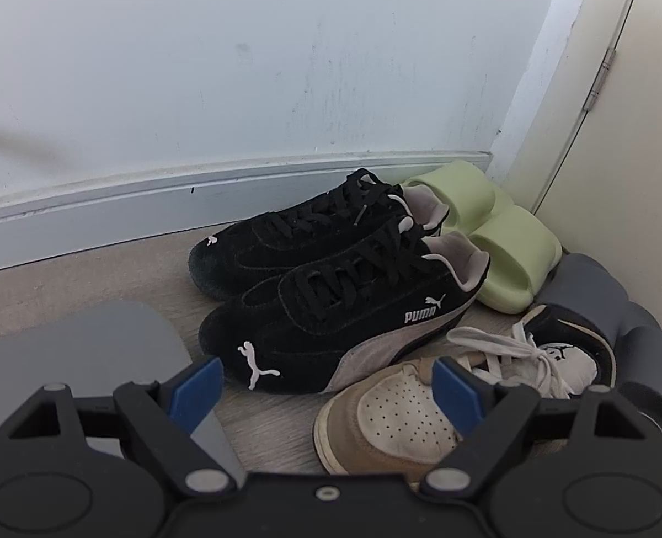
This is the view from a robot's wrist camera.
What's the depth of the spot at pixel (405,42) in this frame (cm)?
approximately 39.0 cm

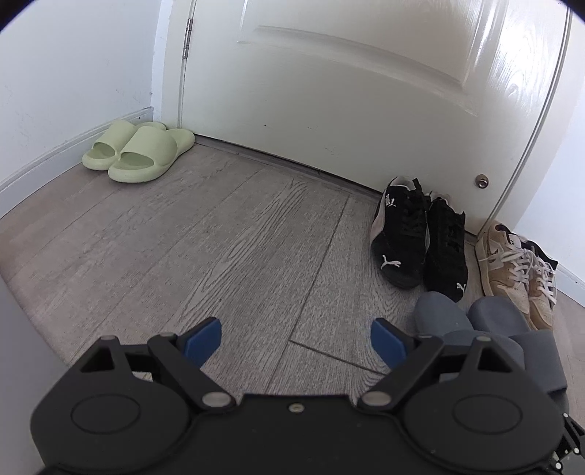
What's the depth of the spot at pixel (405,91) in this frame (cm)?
approximately 41.9 cm

